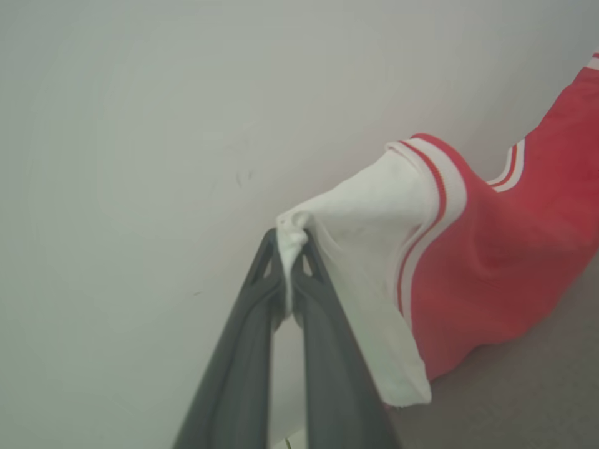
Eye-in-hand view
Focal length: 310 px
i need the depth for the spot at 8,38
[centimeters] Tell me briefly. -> It's about 21.0 cm away.
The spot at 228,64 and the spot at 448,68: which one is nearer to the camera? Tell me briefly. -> The spot at 228,64, it seems.
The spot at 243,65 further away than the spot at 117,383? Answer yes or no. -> no
